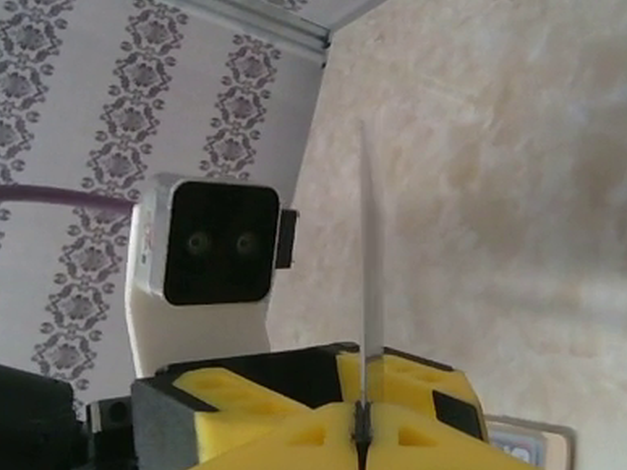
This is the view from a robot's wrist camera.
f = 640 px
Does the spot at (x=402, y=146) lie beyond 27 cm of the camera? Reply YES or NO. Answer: YES
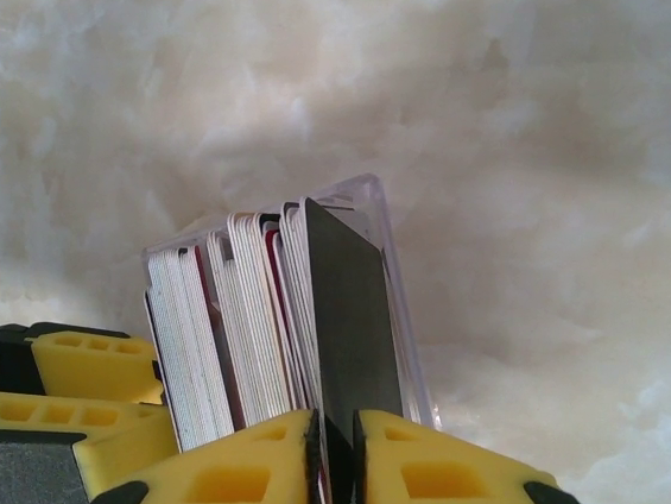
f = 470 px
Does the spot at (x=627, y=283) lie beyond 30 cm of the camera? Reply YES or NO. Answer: NO
